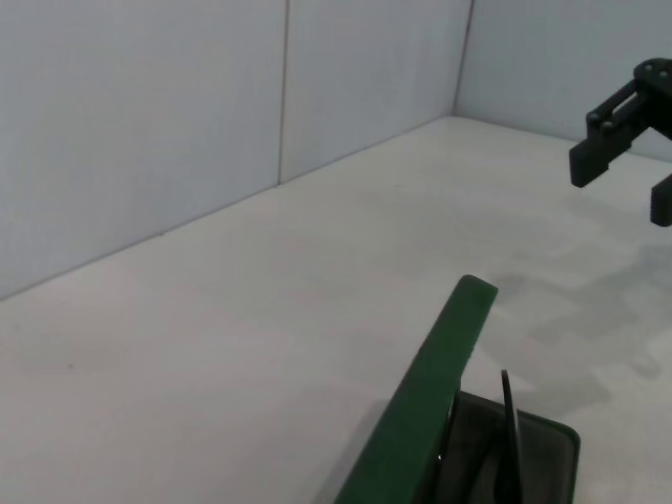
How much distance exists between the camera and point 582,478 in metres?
0.277

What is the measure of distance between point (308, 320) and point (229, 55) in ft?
0.659

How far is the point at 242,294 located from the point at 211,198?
11.9 centimetres

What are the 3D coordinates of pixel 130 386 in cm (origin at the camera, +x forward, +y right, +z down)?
(30.6, -9.4, 6.3)

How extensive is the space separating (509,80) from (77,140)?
0.589m

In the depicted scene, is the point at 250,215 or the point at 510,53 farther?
the point at 510,53

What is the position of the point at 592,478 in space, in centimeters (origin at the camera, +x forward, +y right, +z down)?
(27.8, 11.3, 9.6)

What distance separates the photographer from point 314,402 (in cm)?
30.6

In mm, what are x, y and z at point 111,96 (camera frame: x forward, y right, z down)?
(373, -125, -92)

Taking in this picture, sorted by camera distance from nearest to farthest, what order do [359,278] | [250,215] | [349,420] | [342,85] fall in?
[349,420], [359,278], [250,215], [342,85]

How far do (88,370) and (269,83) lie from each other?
269 millimetres

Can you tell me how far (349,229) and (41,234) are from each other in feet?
0.716

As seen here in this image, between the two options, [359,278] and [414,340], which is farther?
[359,278]

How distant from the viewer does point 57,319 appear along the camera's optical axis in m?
0.349

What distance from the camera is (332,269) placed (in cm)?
43.0

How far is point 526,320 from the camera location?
39.0 cm

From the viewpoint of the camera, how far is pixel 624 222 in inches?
21.70

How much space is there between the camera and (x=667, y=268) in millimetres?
475

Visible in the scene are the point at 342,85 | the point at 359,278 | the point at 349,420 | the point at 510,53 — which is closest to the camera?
the point at 349,420

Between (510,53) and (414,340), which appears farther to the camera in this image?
(510,53)

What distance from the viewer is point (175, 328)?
13.86 inches

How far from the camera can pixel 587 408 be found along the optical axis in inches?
12.57

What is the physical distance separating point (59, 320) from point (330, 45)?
12.96 inches
